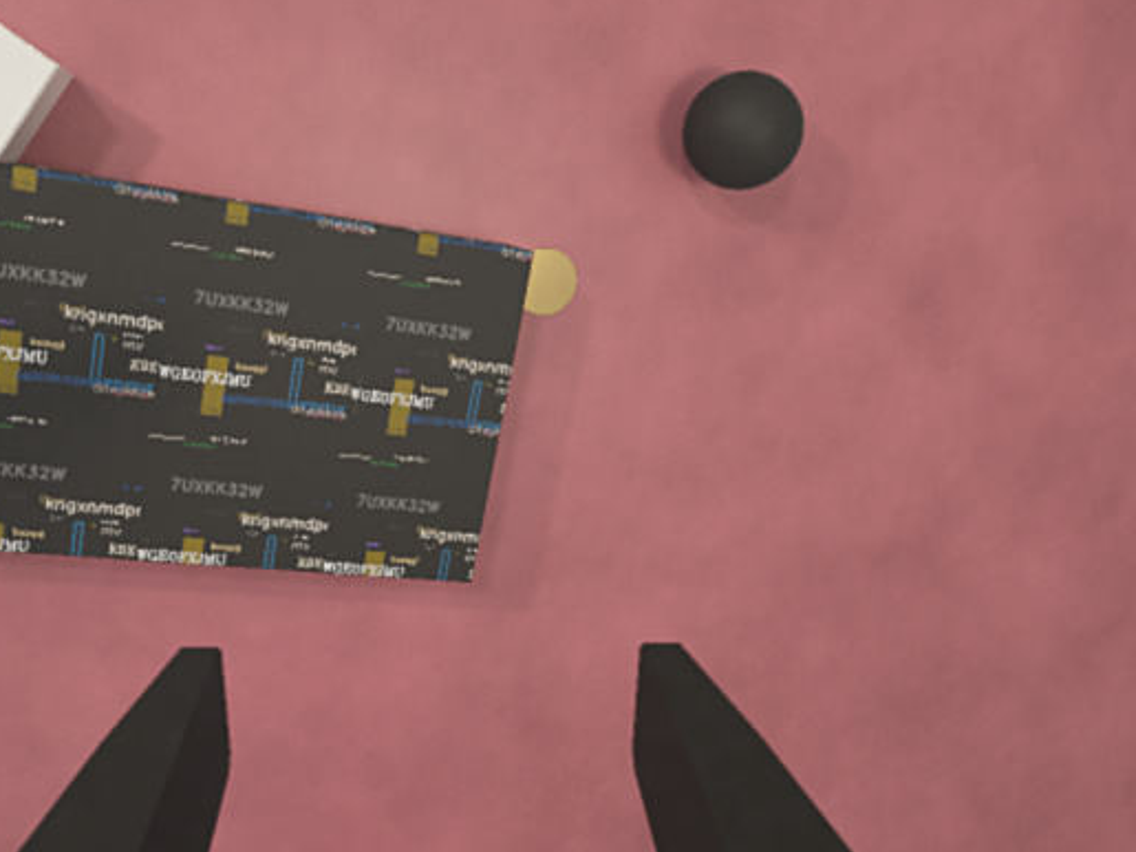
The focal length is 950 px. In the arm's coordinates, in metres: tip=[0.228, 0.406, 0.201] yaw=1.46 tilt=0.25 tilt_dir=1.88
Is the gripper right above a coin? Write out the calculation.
Coin: pixel (550, 283)
Where the gripper would land: (287, 359)
Error right in the image ≈ 0.097 m
Error up in the image ≈ 0.017 m
Image right, in the arm's axes = (cos(yaw), sin(yaw)) = (cos(1.46), sin(1.46)) = (0.111, 0.994)
Image up, in the arm's axes = (-sin(yaw), cos(yaw)) = (-0.994, 0.111)
Move = error right × image right + error up × image up = 0.097 × (0.111, 0.994) + 0.017 × (-0.994, 0.111) = (-0.006, 0.098) m
New position = tip + move = (0.228, 0.406) + (-0.006, 0.098) = (0.222, 0.504) m
Length of the move = √((-0.006)² + 0.098²) = 0.098 m
Lined up (within 0.02 m)? 0.098 ≥ 0.02, so no
